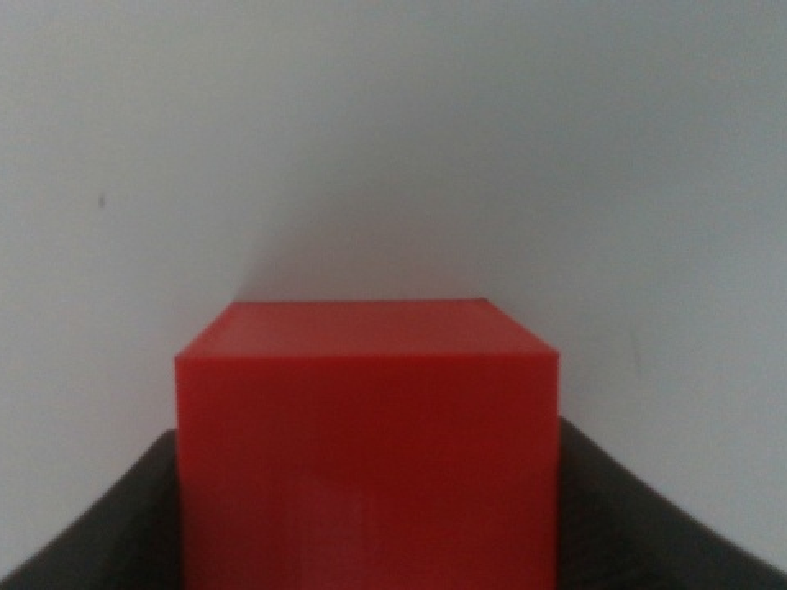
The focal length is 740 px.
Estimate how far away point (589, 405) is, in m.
0.158
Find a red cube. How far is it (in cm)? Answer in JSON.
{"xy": [368, 408], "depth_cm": 9.8}
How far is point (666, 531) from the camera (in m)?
0.082
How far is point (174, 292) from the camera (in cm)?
15.2
